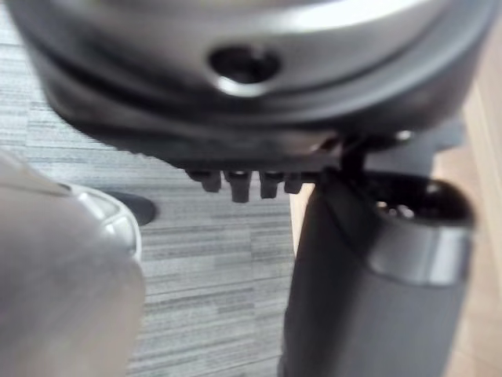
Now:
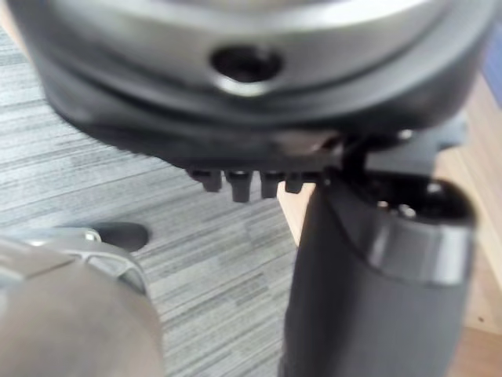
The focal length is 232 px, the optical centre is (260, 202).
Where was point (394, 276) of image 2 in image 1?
moved
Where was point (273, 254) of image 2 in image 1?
[269, 272]
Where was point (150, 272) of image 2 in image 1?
[146, 249]
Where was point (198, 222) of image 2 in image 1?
[208, 217]
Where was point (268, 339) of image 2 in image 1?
[237, 358]
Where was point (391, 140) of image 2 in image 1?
on the gripper
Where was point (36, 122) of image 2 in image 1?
hidden
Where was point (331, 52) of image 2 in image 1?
moved
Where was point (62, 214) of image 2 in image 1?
[84, 167]
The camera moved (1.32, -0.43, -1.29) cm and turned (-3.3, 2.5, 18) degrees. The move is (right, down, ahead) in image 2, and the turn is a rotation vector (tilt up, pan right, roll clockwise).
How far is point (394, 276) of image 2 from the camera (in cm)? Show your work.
Match in image 1: it moved, so can't triangulate
Depth by eye: about 4.7 cm
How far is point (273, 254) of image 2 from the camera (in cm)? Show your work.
Match in image 1: (269, 272)
Lens distortion: small
With the camera's turn undone = (269, 272) rotated by (3.3, -2.5, -18) degrees = (278, 253)
Shift in x = 278 - 273 = 5 px, too small to triangulate
Depth by eye: about 63.7 cm
